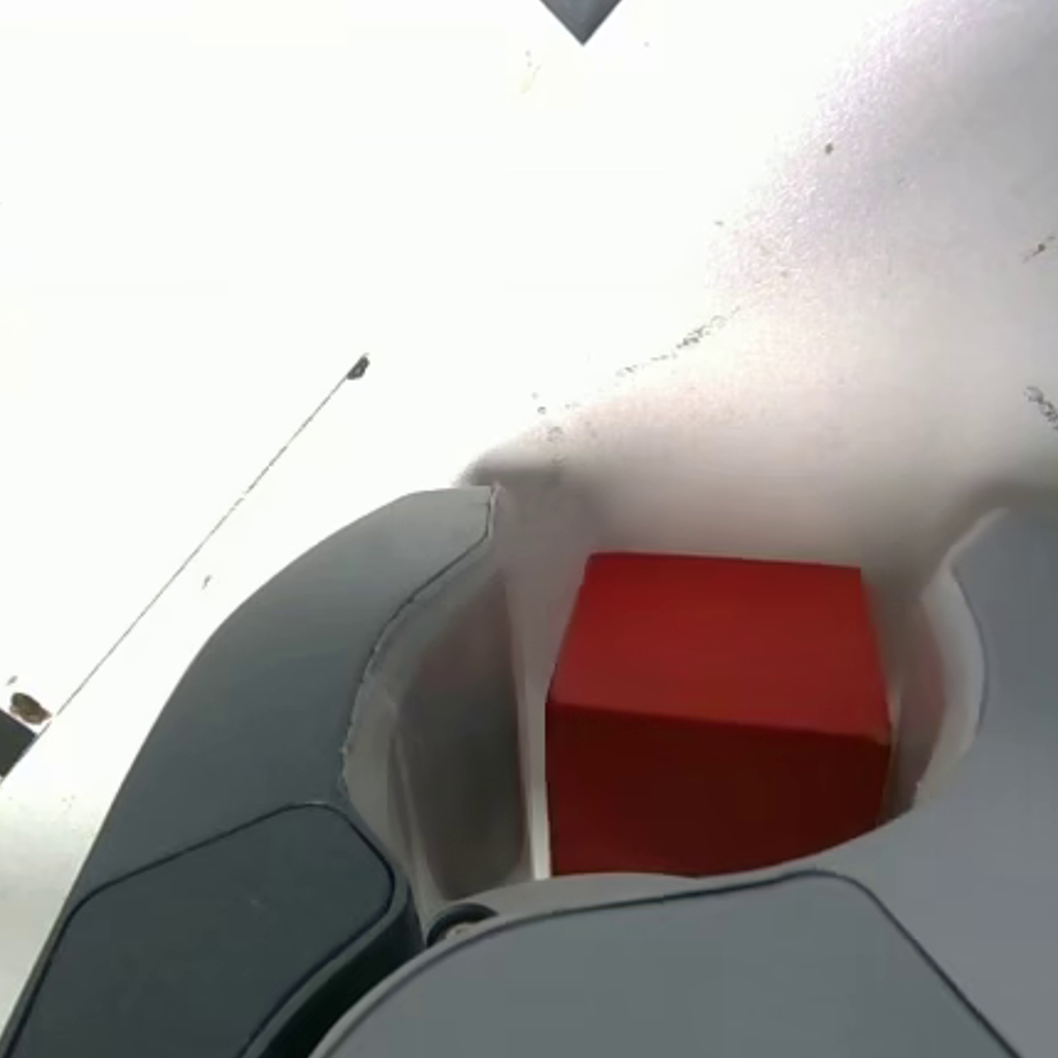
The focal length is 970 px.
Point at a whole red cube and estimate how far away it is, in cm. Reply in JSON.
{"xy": [716, 718], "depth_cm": 11.2}
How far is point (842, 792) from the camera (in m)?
0.110
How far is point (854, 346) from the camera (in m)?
0.125
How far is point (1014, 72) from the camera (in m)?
0.106
